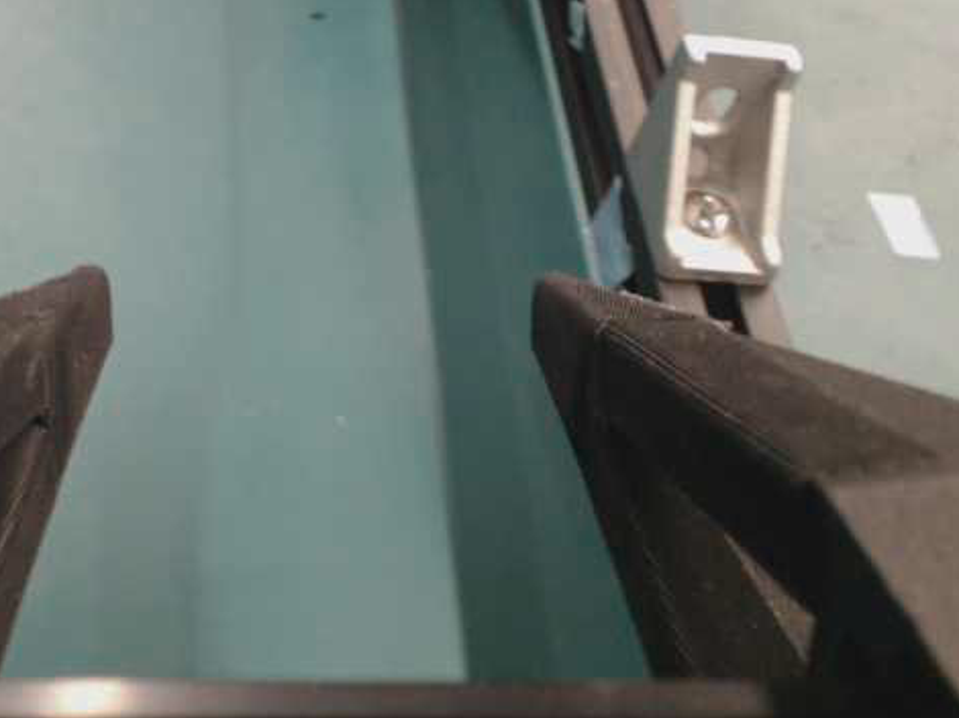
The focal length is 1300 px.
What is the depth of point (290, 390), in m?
0.23
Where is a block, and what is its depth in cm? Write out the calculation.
Location: (723, 162)
Edges: (696, 282), (723, 36)
Size in pixels = sqrt((723 - 696)**2 + (282 - 36)**2) = 247 px
Actual size ~ 3.9 cm
Depth = focal length * actual size / size in pixels = 1300 * 3.9 / 247 = 20.5 cm
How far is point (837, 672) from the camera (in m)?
0.10
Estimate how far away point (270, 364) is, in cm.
23.1
